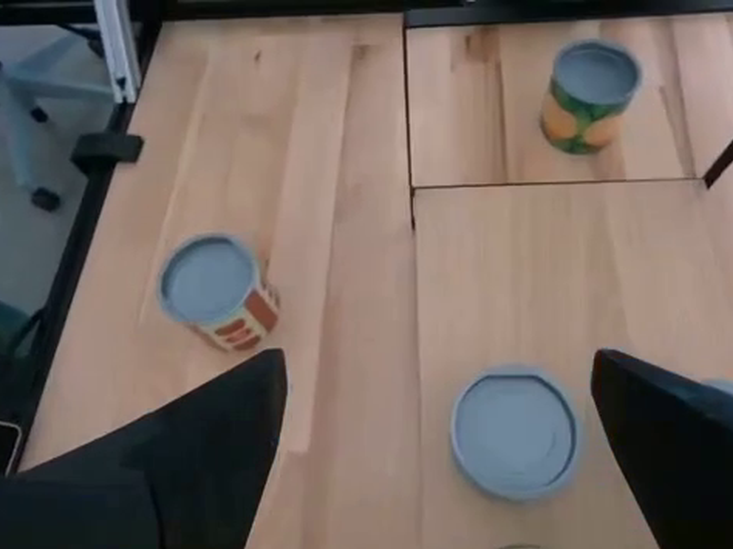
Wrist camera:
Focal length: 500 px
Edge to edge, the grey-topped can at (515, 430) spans 6.3 cm.
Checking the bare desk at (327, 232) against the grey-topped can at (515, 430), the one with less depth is the grey-topped can.
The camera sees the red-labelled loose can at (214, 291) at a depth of 31.4 cm.
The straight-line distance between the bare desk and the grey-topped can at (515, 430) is 21.1 cm.
